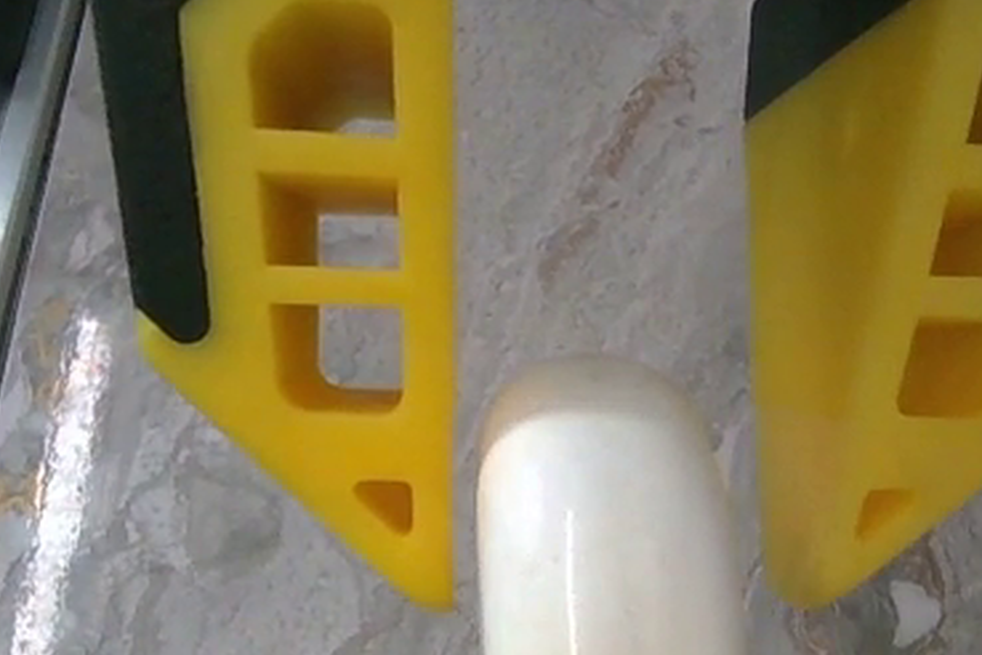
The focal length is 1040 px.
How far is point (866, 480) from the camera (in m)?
0.096
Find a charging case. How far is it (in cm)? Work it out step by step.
Pixel: (608, 645)
Endpoints: (483, 644), (744, 628)
Apparent size = √((744 - 483)² + (644 - 628)²) = 261 px
True size ≈ 1.9 cm
Distance from the camera = focal length × true size / apparent size = 1040 × 1.9 / 261 = 7.6 cm
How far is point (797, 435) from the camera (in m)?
0.106
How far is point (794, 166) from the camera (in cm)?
11.3
